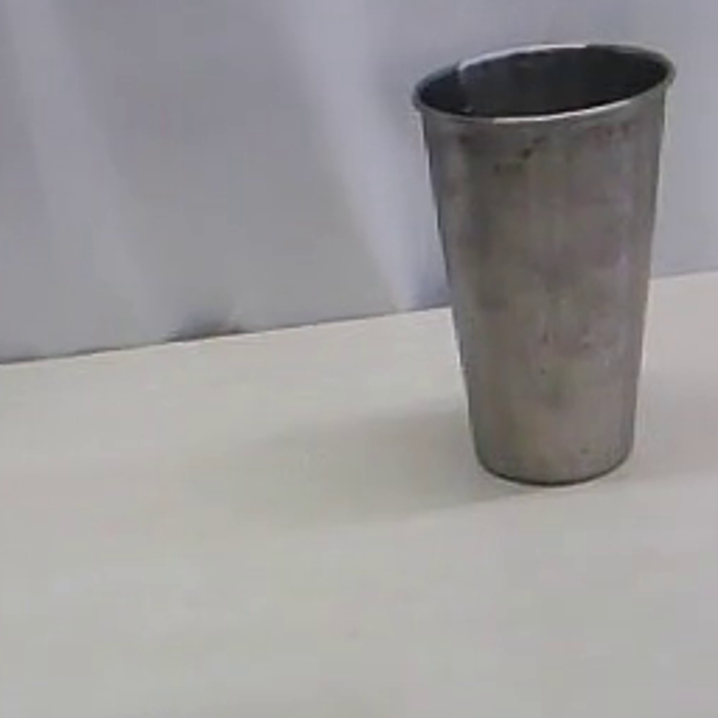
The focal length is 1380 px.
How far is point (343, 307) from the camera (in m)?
0.693
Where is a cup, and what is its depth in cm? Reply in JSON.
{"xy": [548, 265], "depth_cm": 47.2}
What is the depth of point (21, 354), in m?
0.703
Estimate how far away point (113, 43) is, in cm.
62.7
